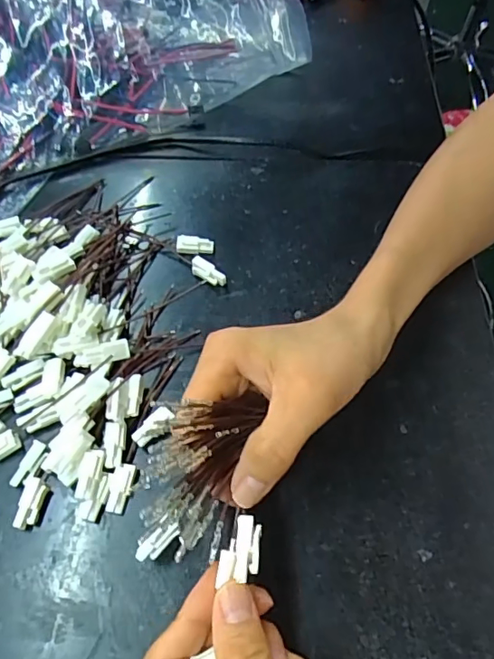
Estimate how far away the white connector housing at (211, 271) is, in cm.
33.4
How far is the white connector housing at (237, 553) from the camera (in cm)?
21.2
